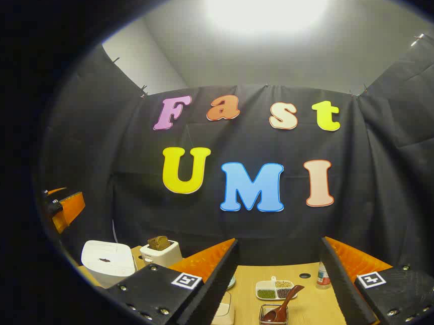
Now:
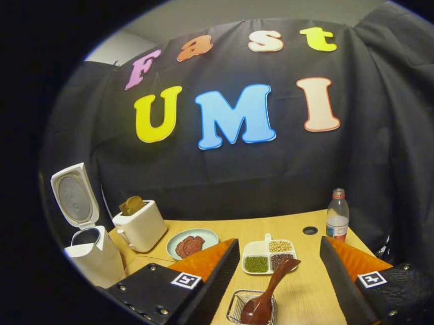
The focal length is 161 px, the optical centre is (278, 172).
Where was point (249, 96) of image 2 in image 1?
[266, 173]
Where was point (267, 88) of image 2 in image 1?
[281, 168]
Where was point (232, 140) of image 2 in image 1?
[248, 207]
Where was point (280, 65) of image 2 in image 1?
[292, 144]
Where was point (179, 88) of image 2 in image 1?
[207, 151]
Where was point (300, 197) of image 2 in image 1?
[297, 254]
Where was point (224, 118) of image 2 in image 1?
[244, 188]
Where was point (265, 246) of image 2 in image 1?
[272, 283]
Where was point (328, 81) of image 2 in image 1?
[329, 163]
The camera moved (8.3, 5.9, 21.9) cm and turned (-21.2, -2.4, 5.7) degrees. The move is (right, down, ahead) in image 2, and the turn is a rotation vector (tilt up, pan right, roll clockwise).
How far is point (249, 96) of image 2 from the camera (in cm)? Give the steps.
In image 1: (266, 173)
Lens distortion: too large to triangulate
Depth ≈ 63.4 cm
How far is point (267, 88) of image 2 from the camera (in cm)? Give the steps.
In image 1: (281, 168)
Lens distortion: too large to triangulate
Depth ≈ 63.0 cm
